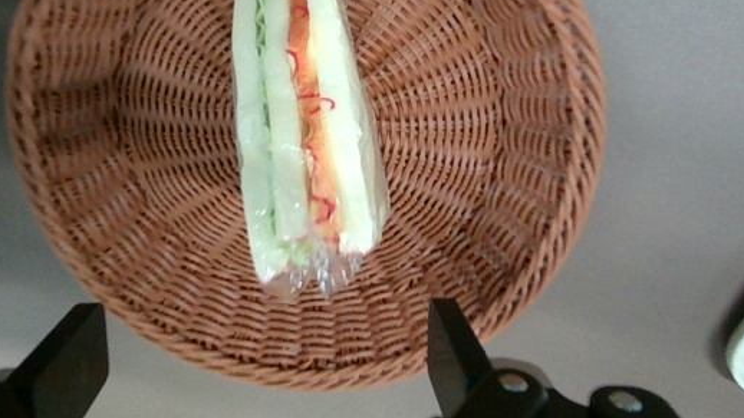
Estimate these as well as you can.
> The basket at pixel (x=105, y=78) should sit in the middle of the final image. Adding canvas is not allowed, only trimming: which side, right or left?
right
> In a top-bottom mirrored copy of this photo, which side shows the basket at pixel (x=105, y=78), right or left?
left
